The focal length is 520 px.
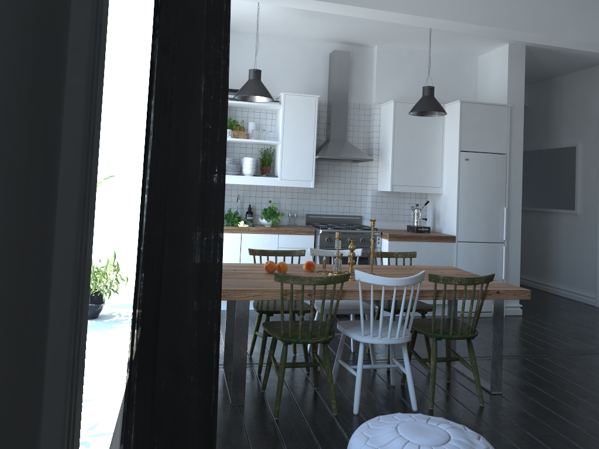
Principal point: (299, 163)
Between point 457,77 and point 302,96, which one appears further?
point 457,77

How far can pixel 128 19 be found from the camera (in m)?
2.28

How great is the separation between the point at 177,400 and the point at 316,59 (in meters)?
6.05

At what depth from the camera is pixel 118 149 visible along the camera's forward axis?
7.39ft

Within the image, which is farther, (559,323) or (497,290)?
(559,323)

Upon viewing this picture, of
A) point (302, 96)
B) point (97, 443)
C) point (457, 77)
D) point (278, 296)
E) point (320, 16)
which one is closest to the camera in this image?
point (97, 443)

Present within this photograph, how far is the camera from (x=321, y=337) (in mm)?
3027

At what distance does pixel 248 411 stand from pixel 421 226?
11.1 feet

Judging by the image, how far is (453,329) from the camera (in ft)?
11.0

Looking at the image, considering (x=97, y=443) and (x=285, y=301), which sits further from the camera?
(x=285, y=301)

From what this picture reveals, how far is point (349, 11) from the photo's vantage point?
4086mm

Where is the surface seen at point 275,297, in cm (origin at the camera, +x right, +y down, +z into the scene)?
(-14, 78, 299)

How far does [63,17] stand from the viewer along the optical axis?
607mm

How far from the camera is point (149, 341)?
0.89 ft

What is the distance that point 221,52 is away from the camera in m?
0.40

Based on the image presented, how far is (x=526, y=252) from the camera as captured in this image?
311 inches

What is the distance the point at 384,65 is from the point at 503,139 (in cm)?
163

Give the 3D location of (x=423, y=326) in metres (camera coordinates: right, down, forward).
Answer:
(0.81, 1.08, 3.39)

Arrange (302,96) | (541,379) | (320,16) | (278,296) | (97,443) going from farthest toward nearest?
(302,96)
(320,16)
(541,379)
(278,296)
(97,443)

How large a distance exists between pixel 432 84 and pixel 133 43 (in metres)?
4.77

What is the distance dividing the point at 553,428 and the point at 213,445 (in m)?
3.27

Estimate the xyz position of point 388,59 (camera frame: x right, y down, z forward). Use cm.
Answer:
(109, -126, 627)

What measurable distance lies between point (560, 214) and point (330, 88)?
12.6ft
